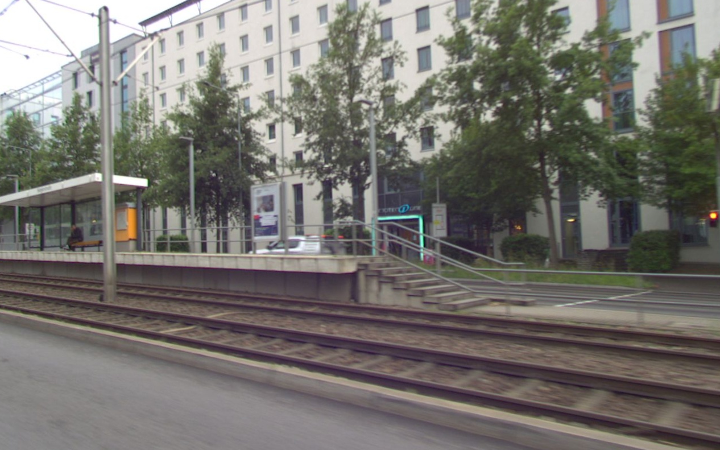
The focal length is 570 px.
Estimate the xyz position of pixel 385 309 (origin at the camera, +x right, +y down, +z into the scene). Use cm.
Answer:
(56, 187, 1313)

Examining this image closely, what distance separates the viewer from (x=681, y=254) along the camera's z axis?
3042 centimetres

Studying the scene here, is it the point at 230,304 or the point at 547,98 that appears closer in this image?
the point at 230,304

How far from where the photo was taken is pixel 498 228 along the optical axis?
33883 millimetres

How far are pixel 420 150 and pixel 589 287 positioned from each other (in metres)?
18.6

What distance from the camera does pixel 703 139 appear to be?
81.9 feet

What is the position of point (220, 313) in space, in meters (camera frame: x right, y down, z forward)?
(-2.95, 1.81, 11.73)

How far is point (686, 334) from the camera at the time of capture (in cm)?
989

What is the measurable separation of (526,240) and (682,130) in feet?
27.8

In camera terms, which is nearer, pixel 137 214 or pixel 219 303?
pixel 219 303

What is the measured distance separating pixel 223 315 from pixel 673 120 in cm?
2298

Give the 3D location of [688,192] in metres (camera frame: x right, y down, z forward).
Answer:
(13.63, -1.31, 25.23)

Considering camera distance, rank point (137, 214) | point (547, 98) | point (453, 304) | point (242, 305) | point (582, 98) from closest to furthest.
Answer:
point (453, 304) < point (242, 305) < point (582, 98) < point (137, 214) < point (547, 98)

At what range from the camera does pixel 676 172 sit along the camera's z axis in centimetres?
2770

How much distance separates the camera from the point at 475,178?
31209 millimetres

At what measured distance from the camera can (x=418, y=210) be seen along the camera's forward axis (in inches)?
1475

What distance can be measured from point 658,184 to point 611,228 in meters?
3.98

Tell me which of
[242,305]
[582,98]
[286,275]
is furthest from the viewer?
[582,98]

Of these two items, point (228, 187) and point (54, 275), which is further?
point (228, 187)

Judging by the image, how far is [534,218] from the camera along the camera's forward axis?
3466 cm

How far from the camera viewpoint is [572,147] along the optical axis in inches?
845

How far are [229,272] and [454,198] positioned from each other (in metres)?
17.7

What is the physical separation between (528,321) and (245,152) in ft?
93.8
